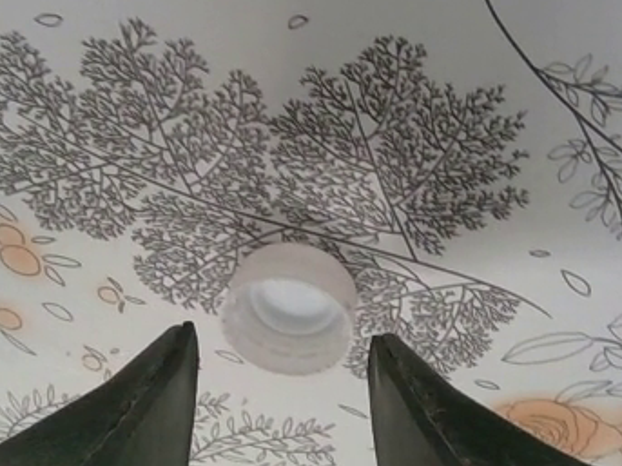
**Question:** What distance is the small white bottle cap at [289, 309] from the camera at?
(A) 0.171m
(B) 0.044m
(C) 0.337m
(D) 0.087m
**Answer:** (A) 0.171m

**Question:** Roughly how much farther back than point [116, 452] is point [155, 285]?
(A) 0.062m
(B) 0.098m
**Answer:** (B) 0.098m

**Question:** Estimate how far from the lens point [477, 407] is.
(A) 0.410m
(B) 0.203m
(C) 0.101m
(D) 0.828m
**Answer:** (C) 0.101m

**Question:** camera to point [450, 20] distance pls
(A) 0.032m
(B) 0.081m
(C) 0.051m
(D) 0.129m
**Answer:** (D) 0.129m

